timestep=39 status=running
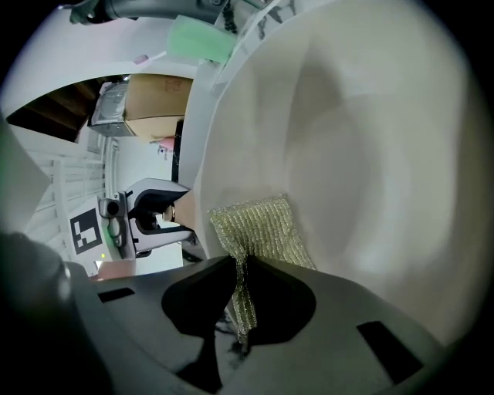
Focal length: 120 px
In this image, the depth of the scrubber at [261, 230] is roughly 11.4cm.
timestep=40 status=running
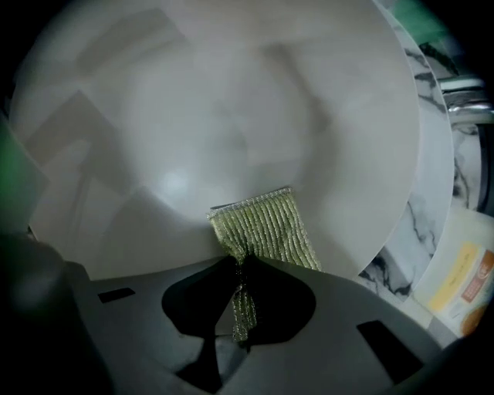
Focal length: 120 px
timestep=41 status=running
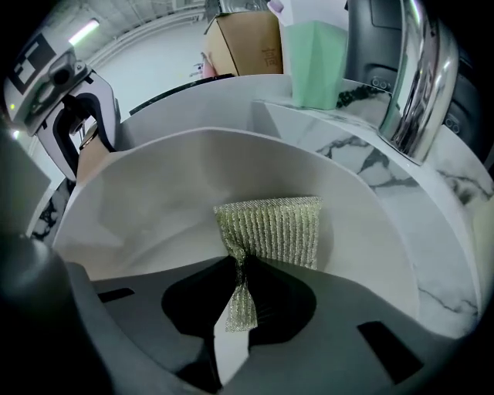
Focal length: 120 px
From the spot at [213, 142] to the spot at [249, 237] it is 8.9cm.
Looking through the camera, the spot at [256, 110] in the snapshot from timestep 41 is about 16.2cm away.
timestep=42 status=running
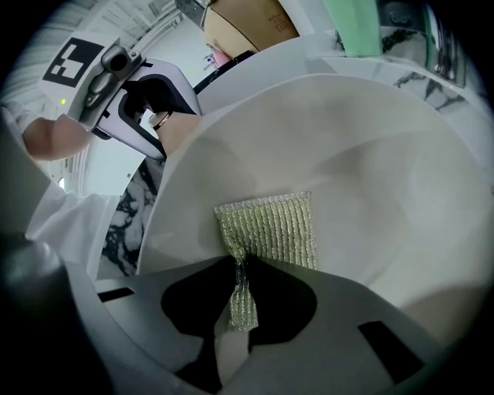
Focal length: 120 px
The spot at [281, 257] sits 10.8cm from the camera.
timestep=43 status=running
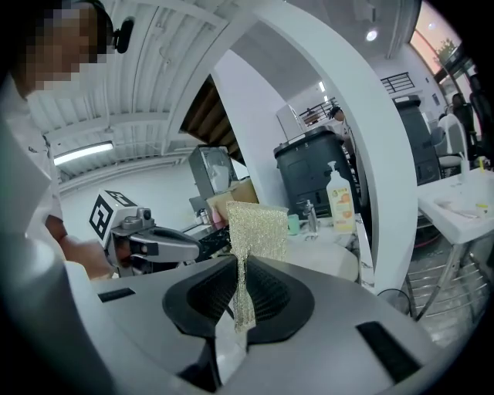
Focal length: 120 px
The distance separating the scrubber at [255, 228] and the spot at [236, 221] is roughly 1.9cm.
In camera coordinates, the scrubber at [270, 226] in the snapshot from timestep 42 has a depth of 11.3cm.
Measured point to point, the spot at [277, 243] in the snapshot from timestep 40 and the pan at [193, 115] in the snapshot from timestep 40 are 14.7cm apart.
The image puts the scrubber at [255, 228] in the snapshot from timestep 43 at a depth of 11.2cm.
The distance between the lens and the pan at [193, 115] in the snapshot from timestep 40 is 9.1cm.
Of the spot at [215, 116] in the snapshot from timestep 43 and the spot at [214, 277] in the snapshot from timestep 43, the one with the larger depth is the spot at [215, 116] in the snapshot from timestep 43.
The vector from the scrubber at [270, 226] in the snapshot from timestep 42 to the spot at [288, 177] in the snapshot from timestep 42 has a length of 5.9cm.
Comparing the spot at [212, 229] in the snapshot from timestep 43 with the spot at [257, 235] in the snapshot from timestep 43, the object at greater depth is the spot at [212, 229] in the snapshot from timestep 43.
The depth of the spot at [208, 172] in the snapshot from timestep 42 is 10.0cm.
